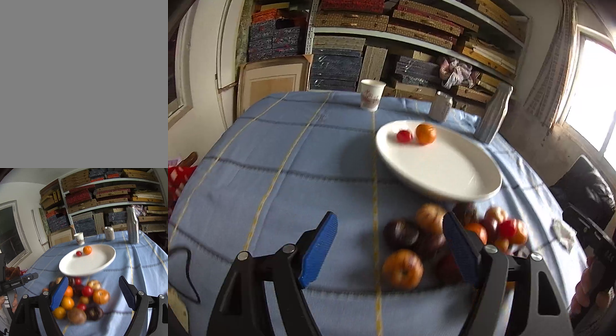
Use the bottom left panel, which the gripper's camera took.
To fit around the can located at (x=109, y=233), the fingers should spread six centimetres.
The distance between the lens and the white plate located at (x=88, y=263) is thirty-five centimetres.
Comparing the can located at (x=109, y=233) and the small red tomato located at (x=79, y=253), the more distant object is the can.
